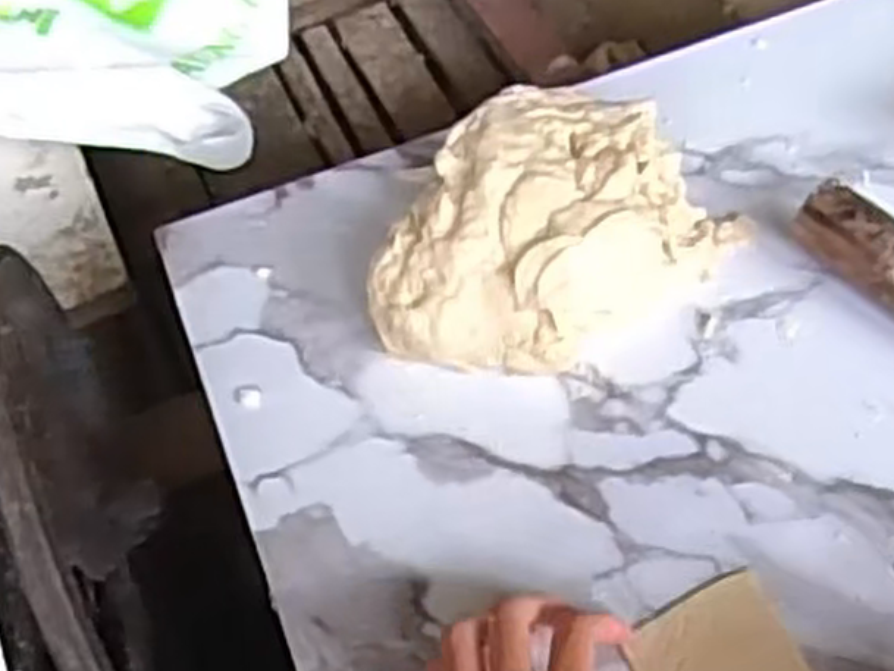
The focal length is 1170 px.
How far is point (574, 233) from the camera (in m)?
0.530
